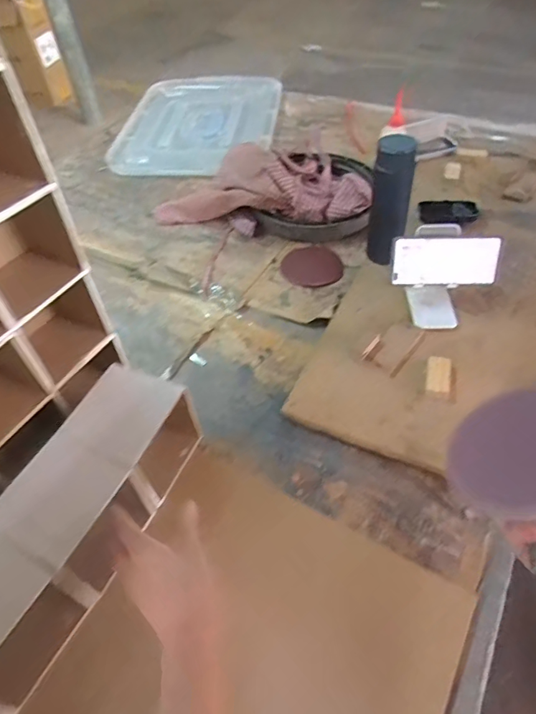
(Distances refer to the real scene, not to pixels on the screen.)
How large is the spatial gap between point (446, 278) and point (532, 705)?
896 millimetres

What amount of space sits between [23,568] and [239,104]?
53.08 inches

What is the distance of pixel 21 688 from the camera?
47.7cm

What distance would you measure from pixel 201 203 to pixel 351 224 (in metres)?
0.31

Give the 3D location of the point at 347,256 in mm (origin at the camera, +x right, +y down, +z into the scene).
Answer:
(154, -196, 915)

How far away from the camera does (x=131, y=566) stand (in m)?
0.42

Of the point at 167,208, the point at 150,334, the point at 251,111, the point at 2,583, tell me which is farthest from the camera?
the point at 251,111

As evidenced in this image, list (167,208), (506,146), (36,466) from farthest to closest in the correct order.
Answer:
(506,146) → (167,208) → (36,466)

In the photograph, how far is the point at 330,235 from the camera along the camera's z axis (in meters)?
0.94

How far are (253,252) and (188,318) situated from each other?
21.1 centimetres

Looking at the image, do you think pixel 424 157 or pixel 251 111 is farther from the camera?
pixel 251 111

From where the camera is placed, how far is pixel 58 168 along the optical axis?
1244mm

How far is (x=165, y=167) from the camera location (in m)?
1.17

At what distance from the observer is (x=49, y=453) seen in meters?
0.51

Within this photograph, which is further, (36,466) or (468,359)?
(468,359)

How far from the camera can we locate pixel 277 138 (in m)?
1.26

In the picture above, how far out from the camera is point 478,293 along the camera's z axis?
766 mm

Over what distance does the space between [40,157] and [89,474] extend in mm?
323

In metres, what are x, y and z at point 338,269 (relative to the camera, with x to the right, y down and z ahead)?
(0.134, -0.165, 0.886)

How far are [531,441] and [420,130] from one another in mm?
878

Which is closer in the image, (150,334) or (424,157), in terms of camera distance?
(150,334)

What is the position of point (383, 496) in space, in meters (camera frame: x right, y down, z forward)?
(0.144, 0.173, 0.584)

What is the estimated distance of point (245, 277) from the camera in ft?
2.89
